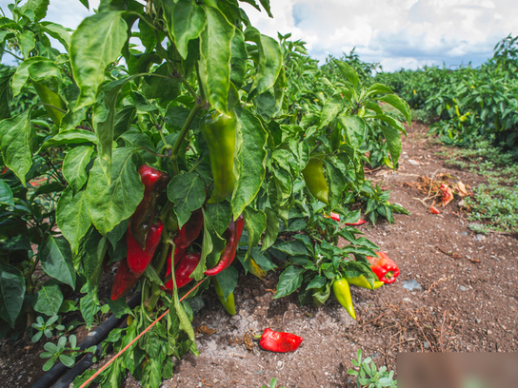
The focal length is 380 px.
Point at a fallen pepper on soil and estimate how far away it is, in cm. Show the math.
Pixel: (279, 341)
Edge pixels: (260, 339), (301, 342)
Size in pixels = √((301 − 260)² + (342 − 339)²) = 41 px
Physical size ≈ 9.7 cm
Depth = focal length × physical size / size in pixels = 380 × 9.7 / 41 = 89.9 cm
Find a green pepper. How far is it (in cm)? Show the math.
Pixel: (221, 152)
Edge pixels: (218, 112), (223, 200)
Size in pixels = √((223 − 218)² + (200 − 112)²) = 88 px
Physical size ≈ 12.2 cm
Depth = focal length × physical size / size in pixels = 380 × 12.2 / 88 = 52.7 cm
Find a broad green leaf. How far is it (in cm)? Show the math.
Pixel: (249, 160)
Edge pixels: (239, 215), (252, 114)
Size in pixels = √((252 − 239)² + (215 − 114)²) = 102 px
Physical size ≈ 14.0 cm
Depth = focal length × physical size / size in pixels = 380 × 14.0 / 102 = 52.2 cm
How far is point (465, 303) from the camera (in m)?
1.110
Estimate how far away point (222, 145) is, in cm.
52.8
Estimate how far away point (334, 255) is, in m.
1.001
